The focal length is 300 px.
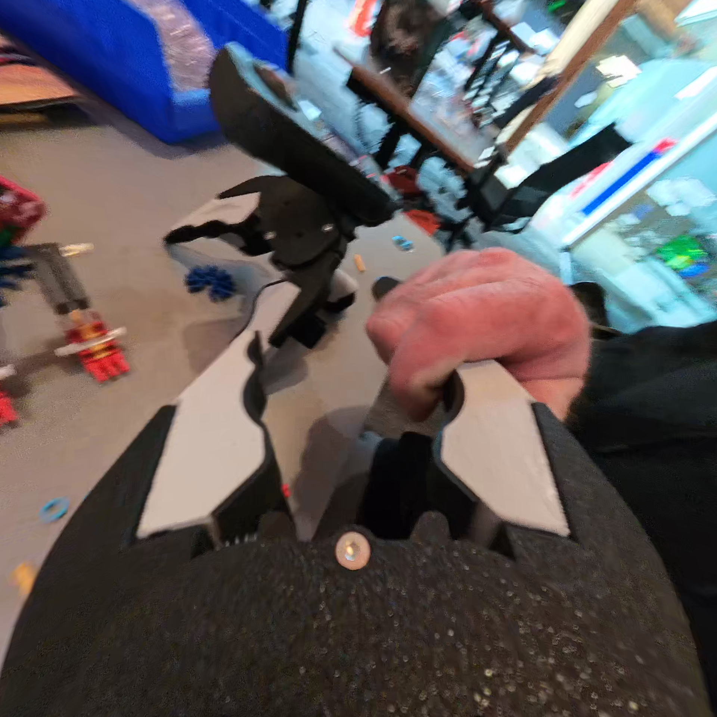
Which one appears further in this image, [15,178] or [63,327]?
[15,178]

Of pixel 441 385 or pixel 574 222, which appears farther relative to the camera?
pixel 574 222

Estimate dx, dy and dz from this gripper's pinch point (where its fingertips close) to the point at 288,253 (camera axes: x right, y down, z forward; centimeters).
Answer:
(-4.7, -5.4, 4.8)

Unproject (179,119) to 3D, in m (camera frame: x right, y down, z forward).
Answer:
(-0.181, -0.241, 0.303)

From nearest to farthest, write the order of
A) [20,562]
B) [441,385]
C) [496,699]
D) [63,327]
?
1. [496,699]
2. [441,385]
3. [20,562]
4. [63,327]

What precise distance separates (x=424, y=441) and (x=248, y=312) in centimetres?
24.6

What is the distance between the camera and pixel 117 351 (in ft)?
0.644

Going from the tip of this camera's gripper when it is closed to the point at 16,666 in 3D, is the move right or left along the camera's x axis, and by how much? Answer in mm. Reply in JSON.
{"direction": "left", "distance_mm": 48}

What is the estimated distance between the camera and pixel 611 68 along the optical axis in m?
3.570

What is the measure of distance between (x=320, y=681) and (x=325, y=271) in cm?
18.5

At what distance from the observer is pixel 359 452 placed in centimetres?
45.6

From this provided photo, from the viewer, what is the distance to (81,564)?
5.3 cm

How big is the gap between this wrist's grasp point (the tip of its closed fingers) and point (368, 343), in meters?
0.165

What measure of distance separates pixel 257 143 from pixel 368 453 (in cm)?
40.7

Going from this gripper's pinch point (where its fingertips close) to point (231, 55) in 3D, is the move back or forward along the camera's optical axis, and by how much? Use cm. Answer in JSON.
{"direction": "back", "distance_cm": 3.4}

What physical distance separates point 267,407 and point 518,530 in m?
0.202

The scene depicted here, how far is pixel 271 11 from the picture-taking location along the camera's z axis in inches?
90.29

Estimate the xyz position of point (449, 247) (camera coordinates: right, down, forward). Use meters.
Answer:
(0.627, -0.766, 2.067)

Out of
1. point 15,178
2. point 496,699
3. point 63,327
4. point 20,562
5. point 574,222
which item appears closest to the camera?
point 496,699

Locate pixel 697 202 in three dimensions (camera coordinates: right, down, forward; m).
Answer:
(3.297, -1.513, 2.927)

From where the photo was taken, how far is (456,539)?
0.074m

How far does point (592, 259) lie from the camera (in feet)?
11.623

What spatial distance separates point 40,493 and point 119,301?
0.131 metres

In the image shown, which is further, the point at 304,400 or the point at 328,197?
the point at 304,400

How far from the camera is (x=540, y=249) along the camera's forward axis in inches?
125.05

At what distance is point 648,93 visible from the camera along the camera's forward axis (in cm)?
344.7

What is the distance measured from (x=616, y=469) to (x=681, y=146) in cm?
424.9
